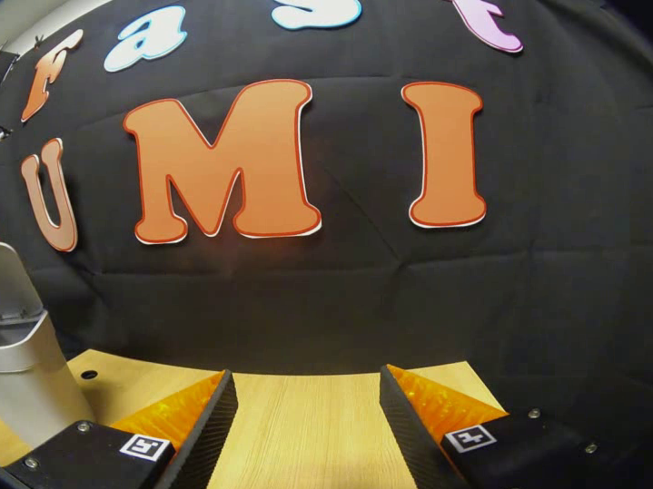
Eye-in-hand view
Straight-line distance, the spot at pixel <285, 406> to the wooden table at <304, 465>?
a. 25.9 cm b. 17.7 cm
b. 17.7 cm
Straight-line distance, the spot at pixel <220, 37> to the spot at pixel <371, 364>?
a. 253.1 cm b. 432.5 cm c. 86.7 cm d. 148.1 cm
c. 86.7 cm
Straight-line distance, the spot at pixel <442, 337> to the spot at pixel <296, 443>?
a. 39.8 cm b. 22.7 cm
a. 39.8 cm
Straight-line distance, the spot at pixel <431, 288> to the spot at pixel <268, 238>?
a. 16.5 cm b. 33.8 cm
b. 33.8 cm
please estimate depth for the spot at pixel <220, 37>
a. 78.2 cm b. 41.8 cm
b. 41.8 cm
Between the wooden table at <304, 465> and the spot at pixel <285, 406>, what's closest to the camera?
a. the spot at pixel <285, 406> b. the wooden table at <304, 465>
b. the wooden table at <304, 465>
